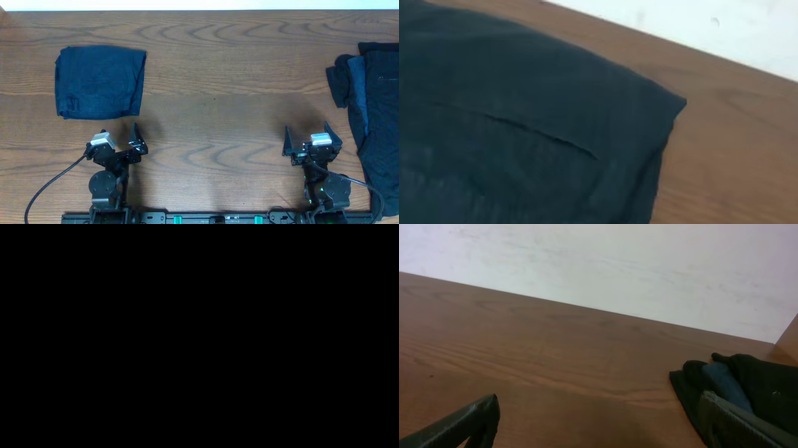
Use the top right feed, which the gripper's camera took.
**Tell me the distance between the camera and the surface at [749, 192]. Use cm.**
37.8 cm

**What depth would a depth sensor at the camera report for the surface at [749, 151] in cm?**
42.7 cm

**Give me the range from the camera to the surface at [731, 60]. Use cm.**
58.4 cm

**Compute the norm of the vector from the surface at [692, 209] to the surface at [749, 151]. Use cm.**
11.2 cm

**depth from camera for the surface at [725, 221]
Use cm.**
34.4 cm

**How far away from the viewer does the surface at [547, 180] sit in cm?**
29.1 cm

**Can you tell if the surface at [692, 209] is more than 15 cm away from the camera? (yes/no)**
yes

**i need the depth for the surface at [681, 142]
Use cm.**
41.5 cm

